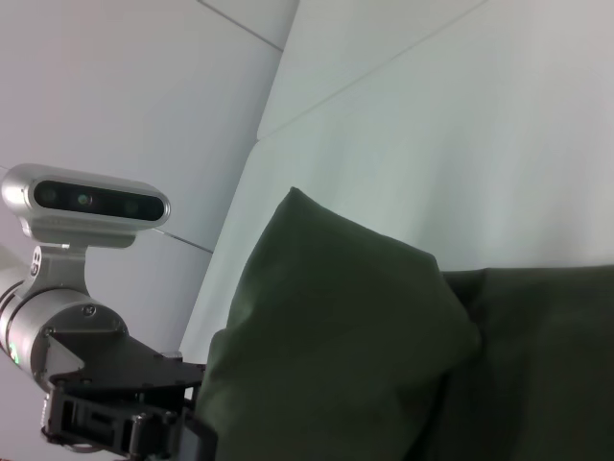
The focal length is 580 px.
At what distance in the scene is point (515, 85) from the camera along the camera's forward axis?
46.1 cm

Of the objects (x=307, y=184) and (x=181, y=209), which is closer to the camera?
(x=307, y=184)

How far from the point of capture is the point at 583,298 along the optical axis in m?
0.312

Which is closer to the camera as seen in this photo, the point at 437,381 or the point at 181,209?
the point at 437,381

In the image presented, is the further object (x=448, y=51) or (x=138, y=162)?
(x=138, y=162)

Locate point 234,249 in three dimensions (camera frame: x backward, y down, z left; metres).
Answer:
(-0.917, 0.025, 0.124)

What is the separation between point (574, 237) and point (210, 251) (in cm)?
80.7

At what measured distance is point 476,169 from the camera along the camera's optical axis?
461 mm

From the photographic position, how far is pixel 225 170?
3.604ft

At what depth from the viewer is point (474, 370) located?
13.80 inches

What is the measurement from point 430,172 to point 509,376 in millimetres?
233

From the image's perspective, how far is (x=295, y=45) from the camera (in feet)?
3.480

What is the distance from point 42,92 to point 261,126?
1.187ft

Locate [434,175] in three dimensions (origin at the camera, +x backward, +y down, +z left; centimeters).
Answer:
(-51.0, -5.1, -10.6)

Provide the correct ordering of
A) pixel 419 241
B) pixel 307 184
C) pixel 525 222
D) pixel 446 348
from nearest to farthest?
pixel 446 348 → pixel 525 222 → pixel 419 241 → pixel 307 184

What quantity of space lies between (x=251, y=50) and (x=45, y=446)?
0.784m

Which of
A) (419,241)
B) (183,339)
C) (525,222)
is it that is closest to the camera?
(525,222)

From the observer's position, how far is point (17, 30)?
0.939 m

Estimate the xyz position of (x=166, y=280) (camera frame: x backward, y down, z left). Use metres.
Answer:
(-1.046, 0.085, 0.263)

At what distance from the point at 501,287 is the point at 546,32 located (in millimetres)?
218

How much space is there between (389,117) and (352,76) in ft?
0.544

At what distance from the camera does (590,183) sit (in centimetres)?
36.0

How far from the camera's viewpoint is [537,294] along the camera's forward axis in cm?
33.7
